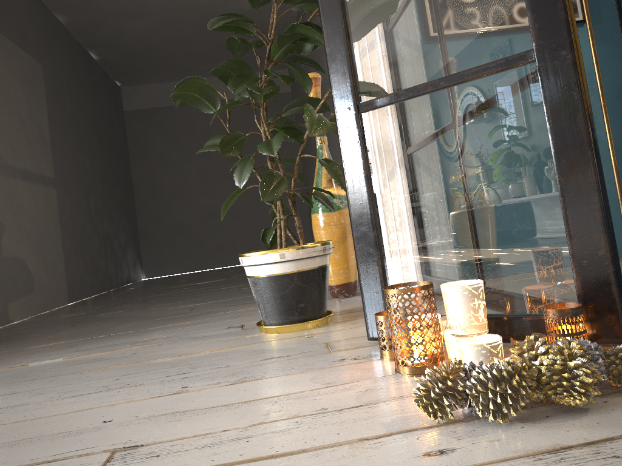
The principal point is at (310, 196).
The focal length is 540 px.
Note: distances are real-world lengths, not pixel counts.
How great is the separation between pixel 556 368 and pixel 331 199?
1788mm

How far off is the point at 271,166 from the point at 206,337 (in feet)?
2.26

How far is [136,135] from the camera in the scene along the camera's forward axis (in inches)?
329

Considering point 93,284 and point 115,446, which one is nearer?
point 115,446

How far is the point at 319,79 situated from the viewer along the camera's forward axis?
2683mm

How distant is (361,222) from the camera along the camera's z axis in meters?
1.51

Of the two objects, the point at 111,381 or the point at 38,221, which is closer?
the point at 111,381

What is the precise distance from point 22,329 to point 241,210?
5.19 m

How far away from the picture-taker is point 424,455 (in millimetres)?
757

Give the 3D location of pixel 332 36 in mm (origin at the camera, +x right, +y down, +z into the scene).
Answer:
(62, -461, 1545)

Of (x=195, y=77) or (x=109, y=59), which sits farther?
(x=109, y=59)

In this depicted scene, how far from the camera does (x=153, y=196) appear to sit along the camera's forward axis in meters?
8.29

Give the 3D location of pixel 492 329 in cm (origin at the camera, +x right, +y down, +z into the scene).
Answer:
(44, 32, 129)

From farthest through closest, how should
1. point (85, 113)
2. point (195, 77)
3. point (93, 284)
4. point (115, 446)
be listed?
1. point (85, 113)
2. point (93, 284)
3. point (195, 77)
4. point (115, 446)

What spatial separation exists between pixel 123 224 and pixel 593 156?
698 cm

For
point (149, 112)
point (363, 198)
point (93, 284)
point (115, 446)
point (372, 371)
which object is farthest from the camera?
point (149, 112)

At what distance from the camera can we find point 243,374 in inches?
53.9

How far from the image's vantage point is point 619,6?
2.68m

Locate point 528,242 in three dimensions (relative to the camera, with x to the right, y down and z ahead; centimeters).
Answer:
(50, 11, 124)

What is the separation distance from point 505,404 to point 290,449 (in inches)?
13.6

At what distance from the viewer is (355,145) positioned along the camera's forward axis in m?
1.51

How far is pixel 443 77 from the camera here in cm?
135

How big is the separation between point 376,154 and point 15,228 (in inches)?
140
